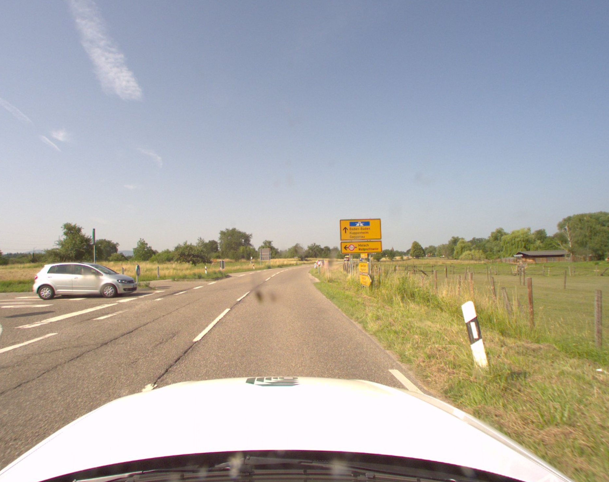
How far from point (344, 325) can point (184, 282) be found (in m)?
18.6

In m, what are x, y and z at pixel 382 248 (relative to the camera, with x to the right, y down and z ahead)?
(4.29, 0.45, 18.54)

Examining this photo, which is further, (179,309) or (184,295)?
(184,295)

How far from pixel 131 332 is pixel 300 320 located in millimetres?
4008

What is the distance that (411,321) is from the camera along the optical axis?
8.23 metres

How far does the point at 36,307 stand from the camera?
10.4 metres

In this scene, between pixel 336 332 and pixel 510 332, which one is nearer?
pixel 336 332

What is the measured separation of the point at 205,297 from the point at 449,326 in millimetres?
9355

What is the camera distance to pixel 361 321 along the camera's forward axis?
7.76 metres

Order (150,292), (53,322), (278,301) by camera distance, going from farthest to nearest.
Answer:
(150,292)
(278,301)
(53,322)

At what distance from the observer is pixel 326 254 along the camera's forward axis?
61.4 feet

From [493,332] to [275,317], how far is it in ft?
18.6

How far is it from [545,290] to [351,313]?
24.5 meters

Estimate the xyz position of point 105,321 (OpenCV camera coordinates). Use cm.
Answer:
(-534, 212, 788)

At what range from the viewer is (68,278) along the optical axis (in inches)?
490

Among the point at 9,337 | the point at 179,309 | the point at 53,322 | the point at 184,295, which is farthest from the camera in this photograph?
the point at 184,295

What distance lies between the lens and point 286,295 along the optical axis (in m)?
13.9

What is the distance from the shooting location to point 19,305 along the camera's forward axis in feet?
35.9

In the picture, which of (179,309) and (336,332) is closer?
(336,332)

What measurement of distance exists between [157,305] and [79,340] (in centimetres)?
507

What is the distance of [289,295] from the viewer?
13.9m

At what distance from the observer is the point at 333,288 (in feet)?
53.8

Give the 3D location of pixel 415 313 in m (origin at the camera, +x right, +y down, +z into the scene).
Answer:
(3.31, 2.19, 10.07)
